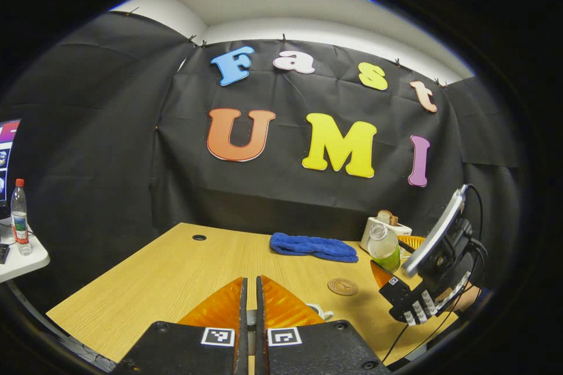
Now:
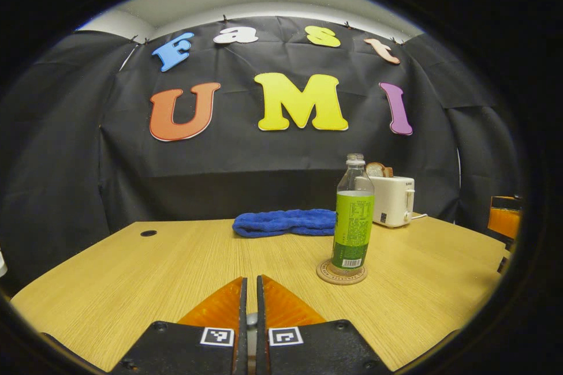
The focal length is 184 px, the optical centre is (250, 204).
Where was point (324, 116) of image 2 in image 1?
[356, 163]
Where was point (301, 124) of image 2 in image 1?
[337, 167]
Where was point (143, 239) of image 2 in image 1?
[195, 242]
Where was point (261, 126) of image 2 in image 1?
[304, 163]
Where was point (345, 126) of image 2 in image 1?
[371, 174]
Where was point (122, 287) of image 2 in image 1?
[197, 284]
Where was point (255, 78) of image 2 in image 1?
[307, 116]
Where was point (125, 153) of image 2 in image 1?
[179, 161]
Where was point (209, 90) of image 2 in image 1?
[265, 119]
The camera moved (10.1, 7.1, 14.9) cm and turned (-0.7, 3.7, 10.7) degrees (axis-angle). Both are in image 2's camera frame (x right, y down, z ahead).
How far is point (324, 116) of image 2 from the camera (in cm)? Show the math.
Same point in image 1: (356, 163)
Lens distortion: too large to triangulate
Depth by eye ≈ 55.2 cm
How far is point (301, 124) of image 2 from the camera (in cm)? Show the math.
Same point in image 1: (337, 167)
Lens distortion: too large to triangulate
Depth by eye ≈ 56.7 cm
